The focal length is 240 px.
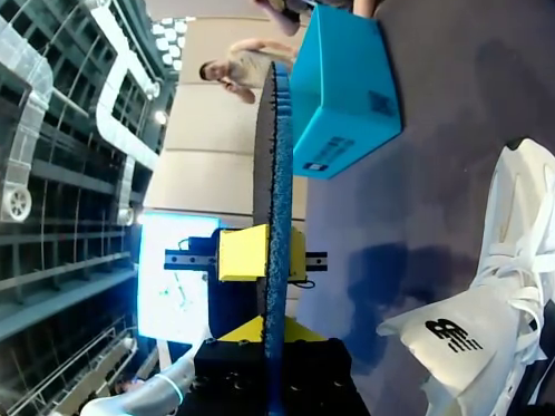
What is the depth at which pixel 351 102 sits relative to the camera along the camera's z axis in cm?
31.5

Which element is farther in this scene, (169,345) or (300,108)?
(169,345)

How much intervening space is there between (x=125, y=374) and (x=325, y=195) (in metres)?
7.920

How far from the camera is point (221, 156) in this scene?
211.9 cm

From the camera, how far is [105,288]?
475.3 cm

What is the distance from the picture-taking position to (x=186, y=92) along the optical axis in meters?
2.140

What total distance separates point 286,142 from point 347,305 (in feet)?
1.553

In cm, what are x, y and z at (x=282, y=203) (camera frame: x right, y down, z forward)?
(0.2, -0.1, 7.3)

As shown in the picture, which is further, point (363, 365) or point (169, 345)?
point (169, 345)

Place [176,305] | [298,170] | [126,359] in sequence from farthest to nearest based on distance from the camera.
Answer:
[126,359]
[176,305]
[298,170]

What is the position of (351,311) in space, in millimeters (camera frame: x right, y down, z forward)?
(156, 212, 437)

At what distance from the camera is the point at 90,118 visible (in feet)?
12.011

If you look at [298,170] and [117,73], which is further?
[117,73]

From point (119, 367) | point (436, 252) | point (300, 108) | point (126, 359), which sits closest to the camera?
point (436, 252)

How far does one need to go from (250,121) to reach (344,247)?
6.501ft

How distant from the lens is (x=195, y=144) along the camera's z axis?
2103 mm

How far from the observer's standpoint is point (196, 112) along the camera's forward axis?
2136 millimetres

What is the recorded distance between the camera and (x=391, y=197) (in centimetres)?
35.6

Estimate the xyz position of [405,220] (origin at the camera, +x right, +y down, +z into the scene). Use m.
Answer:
(0.192, 0.015, 0.316)

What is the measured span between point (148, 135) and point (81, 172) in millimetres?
2401

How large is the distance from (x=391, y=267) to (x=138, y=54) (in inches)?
272.09

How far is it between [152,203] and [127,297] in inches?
247.09

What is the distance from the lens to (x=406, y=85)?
12.12 inches
